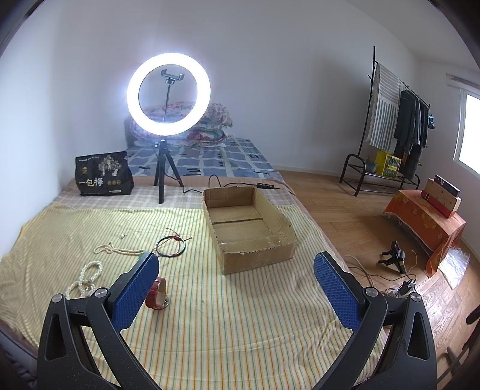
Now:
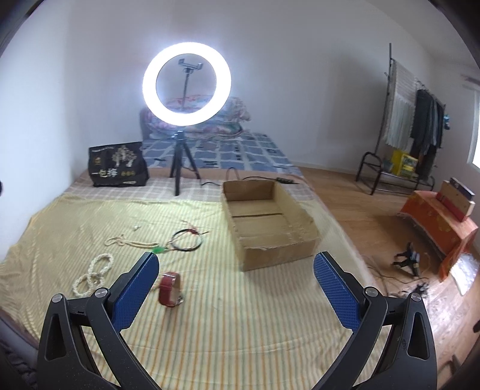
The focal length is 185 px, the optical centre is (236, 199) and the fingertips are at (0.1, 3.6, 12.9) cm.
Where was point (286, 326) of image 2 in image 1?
[267, 326]
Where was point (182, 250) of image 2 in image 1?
[166, 256]
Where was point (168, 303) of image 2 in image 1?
[155, 306]
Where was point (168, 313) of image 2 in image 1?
[155, 316]
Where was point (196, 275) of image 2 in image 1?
[180, 280]
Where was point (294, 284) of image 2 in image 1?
[273, 286]
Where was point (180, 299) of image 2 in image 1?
[166, 302]
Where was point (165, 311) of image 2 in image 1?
[153, 314]
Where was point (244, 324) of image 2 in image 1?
[227, 324]
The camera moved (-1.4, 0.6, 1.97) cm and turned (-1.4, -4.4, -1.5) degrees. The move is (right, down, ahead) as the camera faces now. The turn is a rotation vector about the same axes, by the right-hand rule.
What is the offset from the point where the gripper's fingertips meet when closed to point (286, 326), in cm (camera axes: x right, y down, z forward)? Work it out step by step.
In image 1: (267, 326)
Lens distortion: too large to triangulate
Depth ≈ 23.4 cm
Right of the camera ≈ 8.0 cm
Down from the camera ≈ 20.2 cm
From the fingertips = (right, down, depth) - fingertips = (8.0, 20.2, 23.4) - (0.1, 3.6, 12.9) = (7.9, 16.6, 10.5) cm
Between the fingers? no
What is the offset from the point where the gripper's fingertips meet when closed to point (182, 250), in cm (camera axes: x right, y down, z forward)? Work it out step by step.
In image 1: (166, 256)
Lens distortion: small
With the camera's turn undone = (166, 256) rotated by (1.4, 4.4, 1.5) degrees = (181, 248)
Disparity in y = 248 - 250 = -2 px, too small to triangulate
Depth ≈ 36.1 cm
Right of the camera ≈ -11.1 cm
Down from the camera ≈ 10.5 cm
From the fingertips = (right, down, depth) - fingertips = (-11.1, 10.5, 36.1) - (0.1, 3.6, 12.9) = (-11.2, 6.9, 23.2) cm
Between the fingers? no
